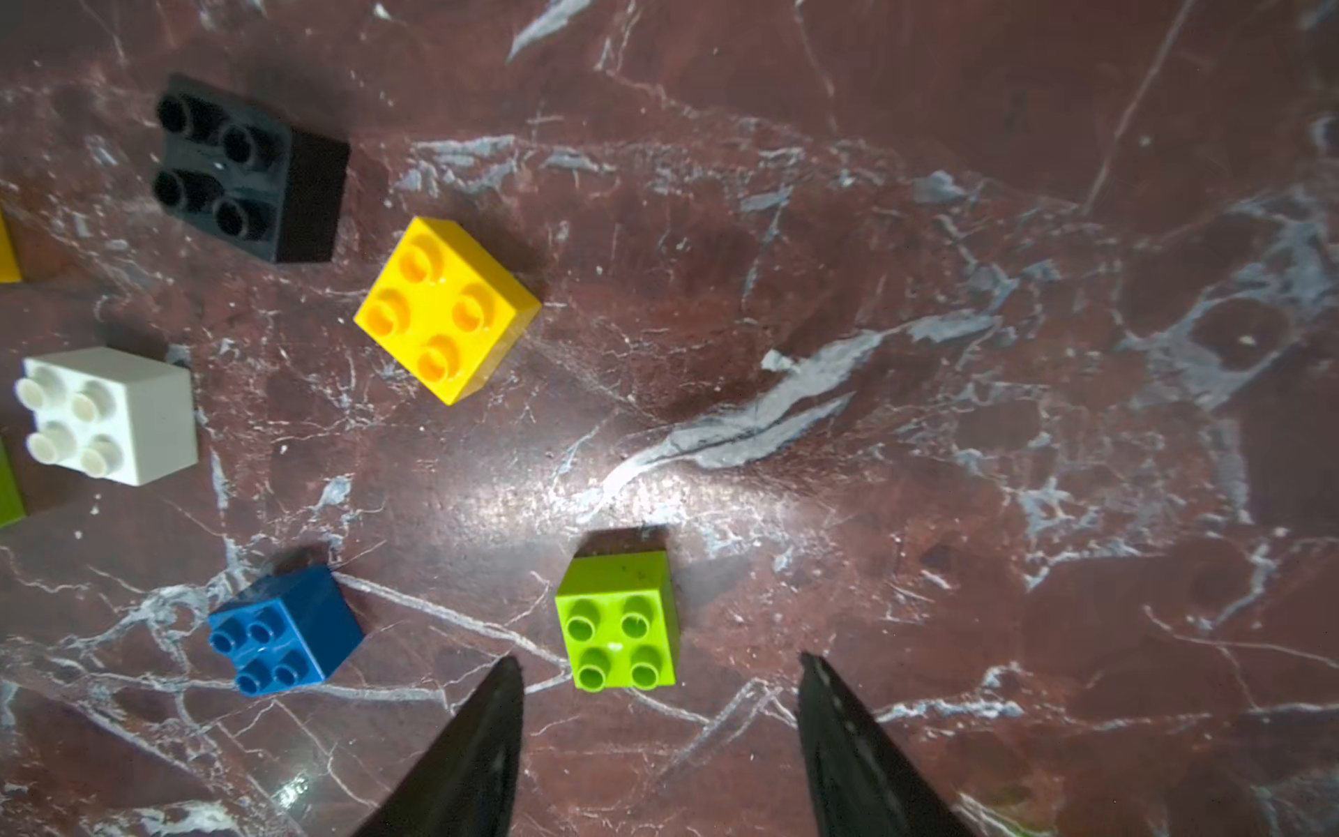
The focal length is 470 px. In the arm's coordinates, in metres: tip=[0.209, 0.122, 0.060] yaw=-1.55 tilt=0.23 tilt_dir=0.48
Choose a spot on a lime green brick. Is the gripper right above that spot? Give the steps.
Lime green brick: at (616, 591)
Spot straight below the gripper: (680, 533)
Error right in the picture ≈ -0.017 m
Error up in the picture ≈ -0.010 m
Picture right, in the arm's axes = (cos(yaw), sin(yaw)) = (cos(-1.55), sin(-1.55)) = (0.021, -1.000)
Picture up, in the arm's axes = (-sin(yaw), cos(yaw)) = (1.000, 0.021)
Move = error right × picture right + error up × picture up = -0.017 × (0.021, -1.000) + (-0.010) × (1.000, 0.021) = (-0.010, 0.017) m
Target = tip + move = (0.209, 0.122) + (-0.010, 0.017) = (0.199, 0.139) m
Distance to move = √((-0.010)² + 0.017²) = 0.01972 m
Lined up (within 0.02 m)? 0.01972 < 0.02, so yes
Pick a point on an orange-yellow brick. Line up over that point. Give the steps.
Orange-yellow brick: at (448, 312)
Spot straight below the gripper: (680, 533)
Error right in the picture ≈ -0.059 m
Error up in the picture ≈ 0.065 m
Picture right, in the arm's axes = (cos(yaw), sin(yaw)) = (cos(-1.55), sin(-1.55)) = (0.021, -1.000)
Picture up, in the arm's axes = (-sin(yaw), cos(yaw)) = (1.000, 0.021)
Move = error right × picture right + error up × picture up = -0.059 × (0.021, -1.000) + 0.065 × (1.000, 0.021) = (0.064, 0.060) m
Target = tip + move = (0.209, 0.122) + (0.064, 0.060) = (0.273, 0.182) m
Distance to move = √(0.064² + 0.060²) = 0.088 m
Lined up to begin with (within 0.02 m)? 0.088 ≥ 0.02, so no
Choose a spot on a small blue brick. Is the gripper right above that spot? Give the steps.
Small blue brick: at (286, 632)
Spot straight below the gripper: (680, 533)
Error right in the picture ≈ -0.129 m
Error up in the picture ≈ -0.033 m
Picture right, in the arm's axes = (cos(yaw), sin(yaw)) = (cos(-1.55), sin(-1.55)) = (0.021, -1.000)
Picture up, in the arm's axes = (-sin(yaw), cos(yaw)) = (1.000, 0.021)
Move = error right × picture right + error up × picture up = -0.129 × (0.021, -1.000) + (-0.033) × (1.000, 0.021) = (-0.036, 0.128) m
Target = tip + move = (0.209, 0.122) + (-0.036, 0.128) = (0.173, 0.250) m
Distance to move = √((-0.036)² + 0.128²) = 0.133 m
Lined up (within 0.02 m)? 0.133 ≥ 0.02, so no
